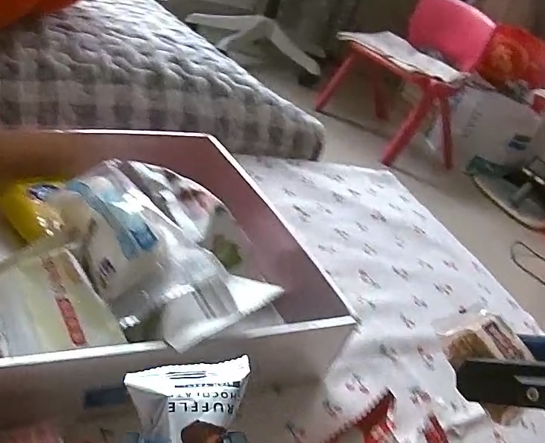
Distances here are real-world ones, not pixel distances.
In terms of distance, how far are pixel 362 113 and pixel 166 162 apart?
1.566 meters

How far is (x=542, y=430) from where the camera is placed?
34.2 centimetres

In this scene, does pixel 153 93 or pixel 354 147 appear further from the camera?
pixel 354 147

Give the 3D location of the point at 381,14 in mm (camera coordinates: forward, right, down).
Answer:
(2322, 490, -907)

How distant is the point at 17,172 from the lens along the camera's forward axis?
1.145 feet

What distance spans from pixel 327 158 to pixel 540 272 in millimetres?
637

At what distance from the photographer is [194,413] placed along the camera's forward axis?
140 millimetres

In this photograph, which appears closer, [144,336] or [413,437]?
[144,336]

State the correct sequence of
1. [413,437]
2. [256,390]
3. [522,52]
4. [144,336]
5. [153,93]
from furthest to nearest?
[522,52] → [153,93] → [256,390] → [413,437] → [144,336]

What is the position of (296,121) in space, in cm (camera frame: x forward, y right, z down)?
(55.7, 2.5, -9.9)

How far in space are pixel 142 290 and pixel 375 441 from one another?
0.430 ft

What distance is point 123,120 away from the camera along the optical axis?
45.3cm

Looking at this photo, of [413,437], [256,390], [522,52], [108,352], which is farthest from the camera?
[522,52]

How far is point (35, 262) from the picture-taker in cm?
26.4

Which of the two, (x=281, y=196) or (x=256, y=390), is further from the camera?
(x=281, y=196)

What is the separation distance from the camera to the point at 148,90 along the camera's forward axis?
1.519 ft

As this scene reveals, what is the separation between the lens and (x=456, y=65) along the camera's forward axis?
1673mm

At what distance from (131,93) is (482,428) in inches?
14.42

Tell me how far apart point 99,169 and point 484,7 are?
69.93 inches

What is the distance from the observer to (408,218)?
531 millimetres

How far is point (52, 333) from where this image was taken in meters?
0.237

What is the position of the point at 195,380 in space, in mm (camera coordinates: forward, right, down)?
(149, -21, 43)

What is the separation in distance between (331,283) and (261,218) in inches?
3.03
